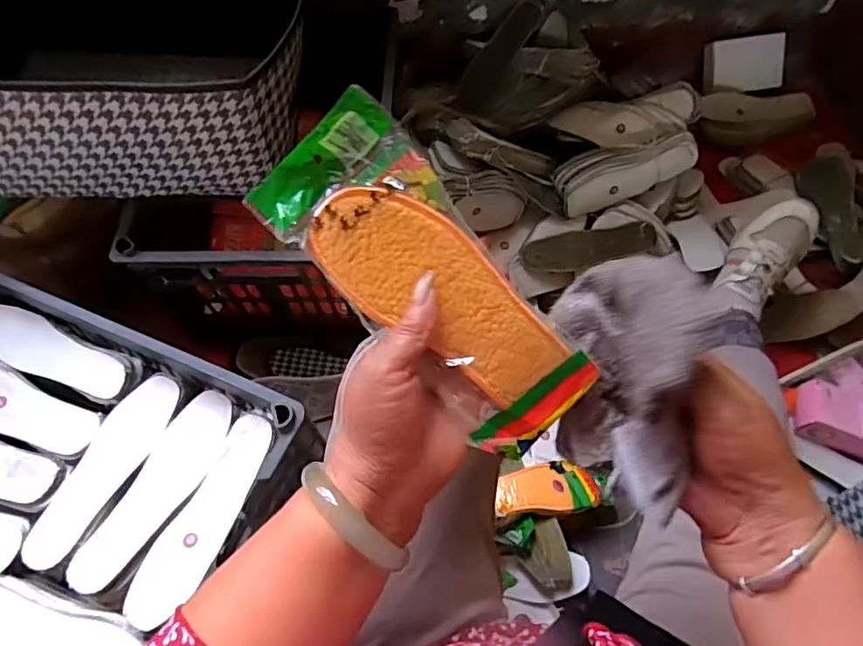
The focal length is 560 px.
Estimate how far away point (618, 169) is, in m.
0.902
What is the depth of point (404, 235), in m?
0.297
